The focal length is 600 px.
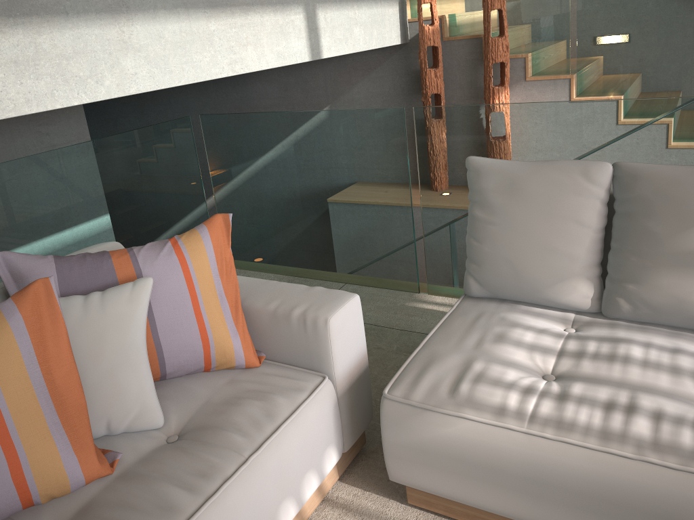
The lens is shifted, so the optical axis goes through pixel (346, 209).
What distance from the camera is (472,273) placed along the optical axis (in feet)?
6.94

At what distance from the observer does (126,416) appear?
1581 mm

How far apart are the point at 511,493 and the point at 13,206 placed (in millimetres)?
2332

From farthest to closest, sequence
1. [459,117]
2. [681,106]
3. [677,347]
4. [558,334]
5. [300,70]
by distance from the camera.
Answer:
[300,70], [459,117], [681,106], [558,334], [677,347]

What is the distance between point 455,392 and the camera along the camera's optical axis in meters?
1.61

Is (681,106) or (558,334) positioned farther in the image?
(681,106)

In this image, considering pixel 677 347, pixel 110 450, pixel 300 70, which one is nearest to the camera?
pixel 110 450

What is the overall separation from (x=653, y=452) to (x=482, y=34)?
377cm

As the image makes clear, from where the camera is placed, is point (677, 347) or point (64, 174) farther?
point (64, 174)

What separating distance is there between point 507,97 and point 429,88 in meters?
0.61

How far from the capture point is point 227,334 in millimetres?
1795

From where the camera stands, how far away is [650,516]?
134 centimetres

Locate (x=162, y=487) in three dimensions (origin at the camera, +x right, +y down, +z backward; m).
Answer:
(-0.42, 0.63, -1.37)

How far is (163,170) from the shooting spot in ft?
11.1

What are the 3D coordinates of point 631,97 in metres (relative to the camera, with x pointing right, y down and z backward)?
(2.04, -0.80, -4.28)

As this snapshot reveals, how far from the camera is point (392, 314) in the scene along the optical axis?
295 centimetres

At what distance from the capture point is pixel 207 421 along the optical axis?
1.62 meters

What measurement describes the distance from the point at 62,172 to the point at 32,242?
0.35 meters

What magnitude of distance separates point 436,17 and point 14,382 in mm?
3984

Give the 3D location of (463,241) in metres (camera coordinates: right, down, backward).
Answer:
(0.57, 0.15, -2.92)

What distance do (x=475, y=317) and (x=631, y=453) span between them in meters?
0.72

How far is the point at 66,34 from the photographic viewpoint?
2282 mm
